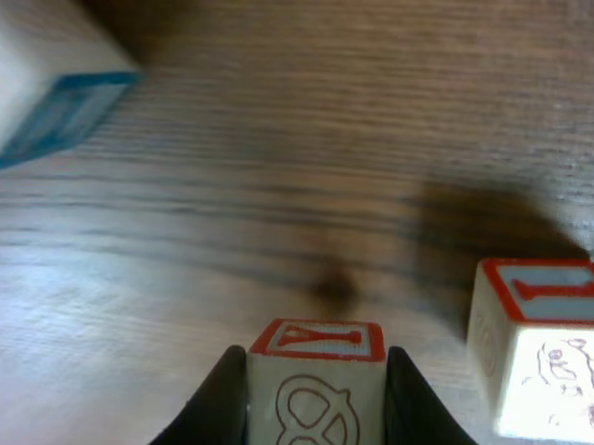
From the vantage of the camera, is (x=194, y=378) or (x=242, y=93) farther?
(x=194, y=378)

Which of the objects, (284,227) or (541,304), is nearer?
(541,304)

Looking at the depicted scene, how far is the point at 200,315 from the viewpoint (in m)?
0.130

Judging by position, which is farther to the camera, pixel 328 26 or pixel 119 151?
pixel 119 151

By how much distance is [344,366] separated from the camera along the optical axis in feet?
0.261

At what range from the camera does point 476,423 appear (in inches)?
5.13

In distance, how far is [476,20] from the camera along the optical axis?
0.087m

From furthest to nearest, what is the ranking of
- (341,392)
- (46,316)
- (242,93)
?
(46,316), (242,93), (341,392)

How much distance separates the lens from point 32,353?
0.490ft

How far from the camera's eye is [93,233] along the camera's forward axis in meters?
0.125

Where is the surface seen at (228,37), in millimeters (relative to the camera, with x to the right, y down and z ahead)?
(-16, -44, 97)

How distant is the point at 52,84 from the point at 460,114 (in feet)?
0.288

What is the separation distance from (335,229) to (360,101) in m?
0.035

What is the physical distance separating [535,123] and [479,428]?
0.100 meters

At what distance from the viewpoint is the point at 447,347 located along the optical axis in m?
0.120

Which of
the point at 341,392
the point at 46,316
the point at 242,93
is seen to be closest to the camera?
the point at 341,392

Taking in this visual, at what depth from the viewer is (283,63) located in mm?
97

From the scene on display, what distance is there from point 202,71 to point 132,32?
1.9 centimetres

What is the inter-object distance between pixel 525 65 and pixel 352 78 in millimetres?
39

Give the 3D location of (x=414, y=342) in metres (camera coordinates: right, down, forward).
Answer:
(0.036, 0.037, 0.122)

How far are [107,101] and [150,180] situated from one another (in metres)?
0.023

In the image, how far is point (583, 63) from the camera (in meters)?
0.086

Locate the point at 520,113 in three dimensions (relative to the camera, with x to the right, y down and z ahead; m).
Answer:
(0.053, -0.026, 0.093)
